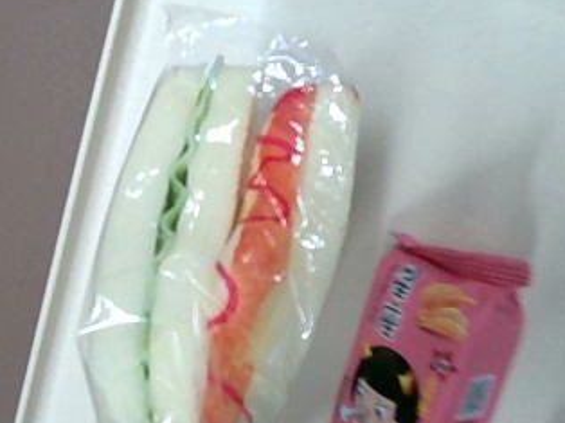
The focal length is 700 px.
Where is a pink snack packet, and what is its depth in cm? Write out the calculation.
Location: (441, 323)
Edge pixels: (352, 355), (496, 401)
Size in pixels = sqrt((496 - 352)^2 + (401 - 355)^2) = 151 px
True size ≈ 5.2 cm
Depth = focal length * true size / size in pixels = 700 * 5.2 / 151 = 24.1 cm
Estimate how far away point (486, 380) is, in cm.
23.1
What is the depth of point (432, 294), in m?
0.23
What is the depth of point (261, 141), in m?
0.16
